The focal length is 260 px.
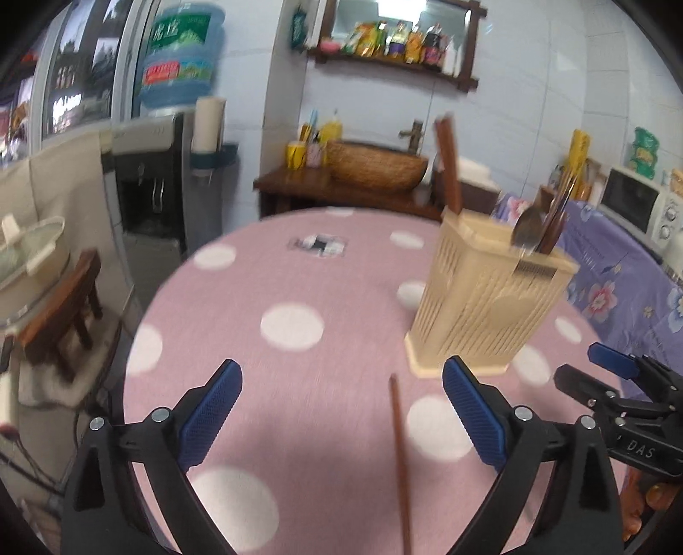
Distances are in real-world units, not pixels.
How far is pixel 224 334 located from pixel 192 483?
0.539 feet

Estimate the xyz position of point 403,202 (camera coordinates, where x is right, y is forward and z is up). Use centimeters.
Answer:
(19.5, 78.9, 26.9)

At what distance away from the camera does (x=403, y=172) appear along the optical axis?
0.783 m

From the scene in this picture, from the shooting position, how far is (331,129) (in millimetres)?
1006

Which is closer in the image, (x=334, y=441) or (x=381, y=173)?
(x=334, y=441)

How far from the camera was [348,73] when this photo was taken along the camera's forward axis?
2.953ft

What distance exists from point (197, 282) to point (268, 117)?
0.738 m

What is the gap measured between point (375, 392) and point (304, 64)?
4.206 ft

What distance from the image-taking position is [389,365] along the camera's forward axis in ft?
0.863

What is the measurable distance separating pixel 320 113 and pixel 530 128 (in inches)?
41.58

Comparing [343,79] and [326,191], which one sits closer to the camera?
[326,191]

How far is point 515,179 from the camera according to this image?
1049 mm

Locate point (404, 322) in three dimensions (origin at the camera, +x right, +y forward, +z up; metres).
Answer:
(0.079, 0.321, -0.045)

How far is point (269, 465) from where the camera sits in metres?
0.161

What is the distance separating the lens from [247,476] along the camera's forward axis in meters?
0.149

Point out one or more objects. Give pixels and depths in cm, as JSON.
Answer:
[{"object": "brown chopstick", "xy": [401, 465], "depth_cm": 17.3}, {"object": "dotted bench", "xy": [256, 282], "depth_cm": 34.7}]

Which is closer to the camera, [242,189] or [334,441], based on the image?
[334,441]

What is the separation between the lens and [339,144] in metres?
0.780
